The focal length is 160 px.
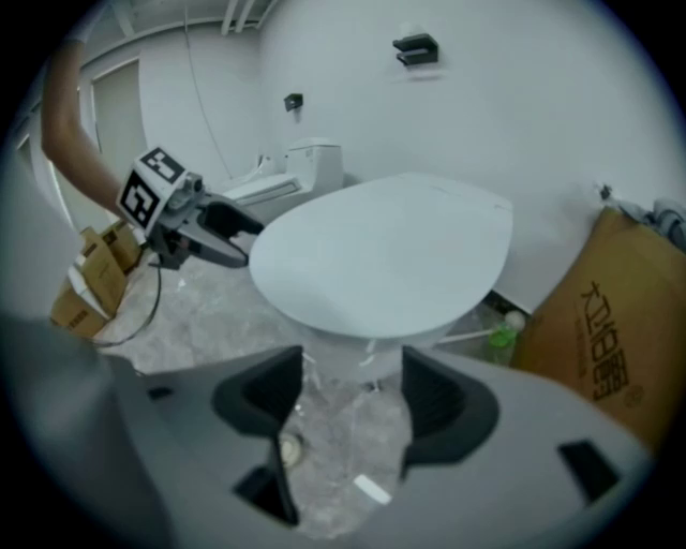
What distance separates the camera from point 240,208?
0.742 ft

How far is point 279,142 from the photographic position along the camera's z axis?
1.585 m

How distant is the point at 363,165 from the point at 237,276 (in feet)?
3.460

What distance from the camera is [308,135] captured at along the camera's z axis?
1160 millimetres

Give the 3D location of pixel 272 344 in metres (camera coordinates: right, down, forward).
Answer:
(-0.294, 0.305, 0.581)

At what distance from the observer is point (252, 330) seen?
2.046 ft

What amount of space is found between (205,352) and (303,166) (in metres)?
1.089

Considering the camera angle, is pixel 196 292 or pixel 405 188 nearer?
pixel 405 188

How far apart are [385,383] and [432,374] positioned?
1.688 feet

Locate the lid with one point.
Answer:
(386, 257)

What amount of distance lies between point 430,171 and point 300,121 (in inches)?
51.39

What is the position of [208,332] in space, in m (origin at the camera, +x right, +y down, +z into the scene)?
(-0.655, 0.304, 0.600)

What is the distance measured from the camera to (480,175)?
478mm

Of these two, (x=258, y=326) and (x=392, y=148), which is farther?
(x=392, y=148)

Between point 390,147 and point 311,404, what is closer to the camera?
point 311,404

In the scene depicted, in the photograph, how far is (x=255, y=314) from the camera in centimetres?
68.7

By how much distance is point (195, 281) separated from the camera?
87.0cm

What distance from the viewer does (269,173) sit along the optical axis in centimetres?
144.8
